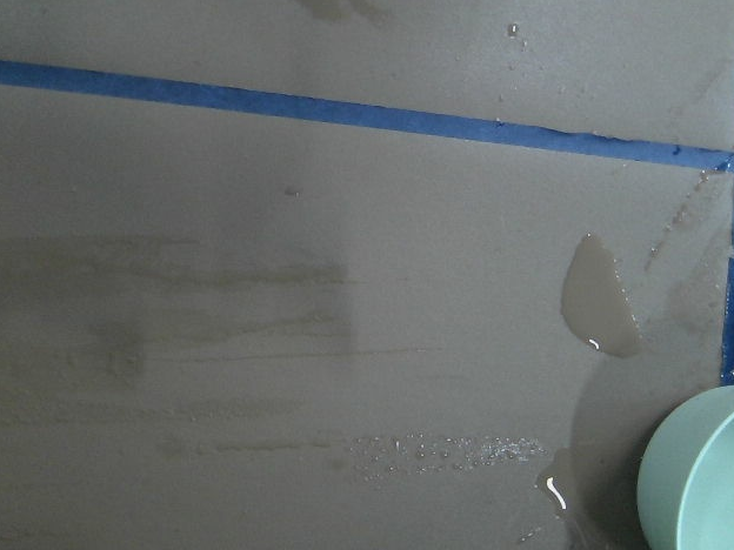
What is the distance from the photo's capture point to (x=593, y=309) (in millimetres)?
254

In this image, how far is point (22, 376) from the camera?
0.722 ft

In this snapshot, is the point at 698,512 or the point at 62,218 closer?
the point at 62,218

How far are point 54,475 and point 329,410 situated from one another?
0.375 ft

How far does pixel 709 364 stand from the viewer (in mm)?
262

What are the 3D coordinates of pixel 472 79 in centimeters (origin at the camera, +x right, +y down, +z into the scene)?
(4.7, -8.8, 24.6)

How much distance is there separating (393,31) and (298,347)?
145 millimetres

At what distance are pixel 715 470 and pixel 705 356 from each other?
0.053 m

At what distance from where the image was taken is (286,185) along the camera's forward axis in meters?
0.235

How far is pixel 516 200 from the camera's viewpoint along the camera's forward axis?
0.817ft

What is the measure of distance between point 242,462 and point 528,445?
0.128m

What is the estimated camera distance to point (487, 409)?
247 mm

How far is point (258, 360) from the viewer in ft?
0.765

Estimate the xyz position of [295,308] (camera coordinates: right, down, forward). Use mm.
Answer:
(-31, 14, 235)

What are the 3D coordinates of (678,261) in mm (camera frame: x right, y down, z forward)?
(148, -6, 260)

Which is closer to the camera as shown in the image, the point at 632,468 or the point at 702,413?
the point at 702,413

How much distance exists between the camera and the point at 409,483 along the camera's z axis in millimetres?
242

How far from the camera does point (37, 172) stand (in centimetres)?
22.1

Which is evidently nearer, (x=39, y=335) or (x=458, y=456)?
(x=39, y=335)

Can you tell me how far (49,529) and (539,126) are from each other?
0.271 meters

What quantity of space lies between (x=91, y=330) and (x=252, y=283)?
67 millimetres
